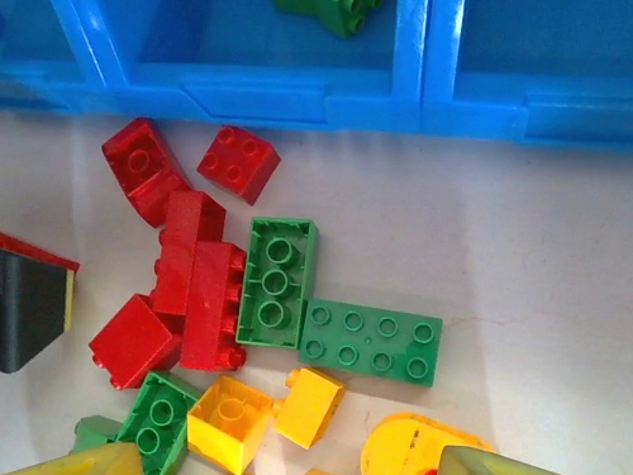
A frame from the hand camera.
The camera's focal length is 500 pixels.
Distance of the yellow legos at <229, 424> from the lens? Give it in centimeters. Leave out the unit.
23.7

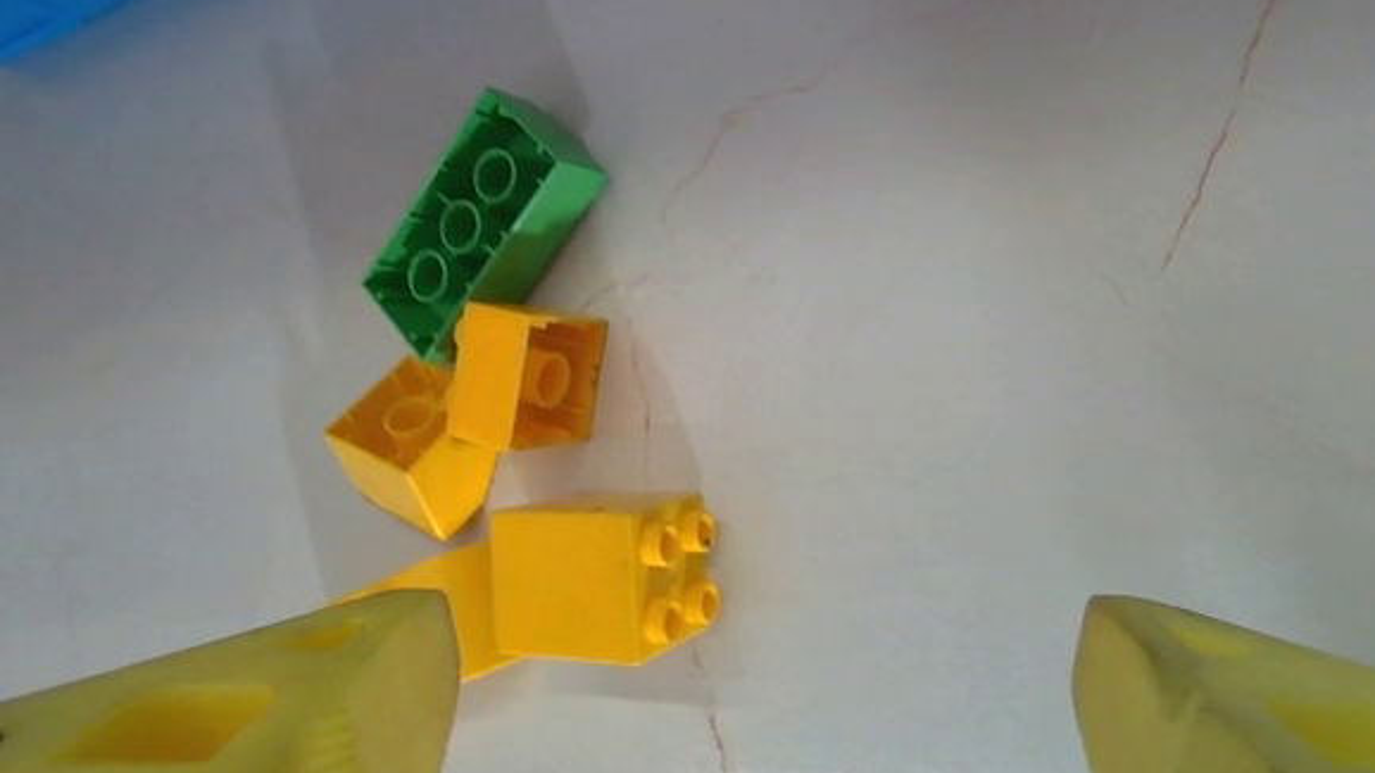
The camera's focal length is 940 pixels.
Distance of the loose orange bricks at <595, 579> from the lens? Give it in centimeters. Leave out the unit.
19.6

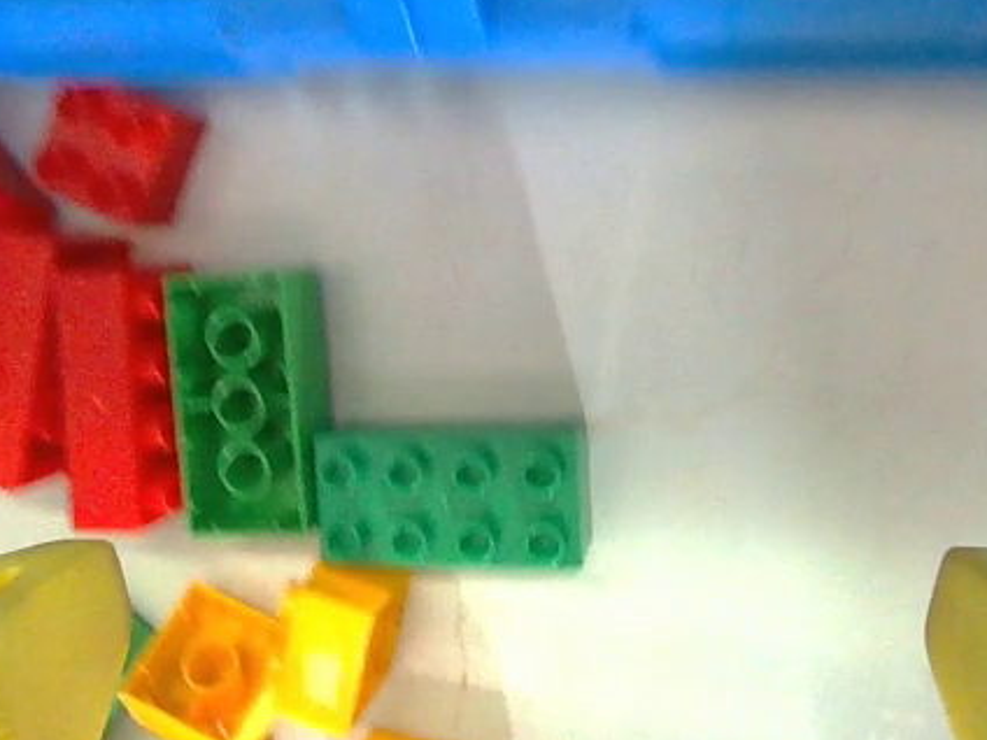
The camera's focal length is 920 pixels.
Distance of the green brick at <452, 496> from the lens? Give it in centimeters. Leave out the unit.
21.2

